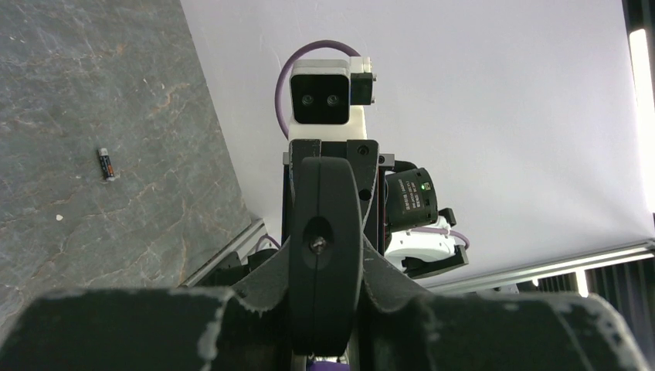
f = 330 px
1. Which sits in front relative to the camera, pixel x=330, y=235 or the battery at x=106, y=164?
pixel x=330, y=235
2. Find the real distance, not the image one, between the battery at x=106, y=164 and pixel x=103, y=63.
156mm
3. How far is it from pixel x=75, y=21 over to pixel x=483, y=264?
942mm
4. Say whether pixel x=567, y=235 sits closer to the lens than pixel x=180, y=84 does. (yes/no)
no
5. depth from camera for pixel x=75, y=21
432mm
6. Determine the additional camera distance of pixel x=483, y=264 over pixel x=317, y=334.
785mm
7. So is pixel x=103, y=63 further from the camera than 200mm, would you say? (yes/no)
yes
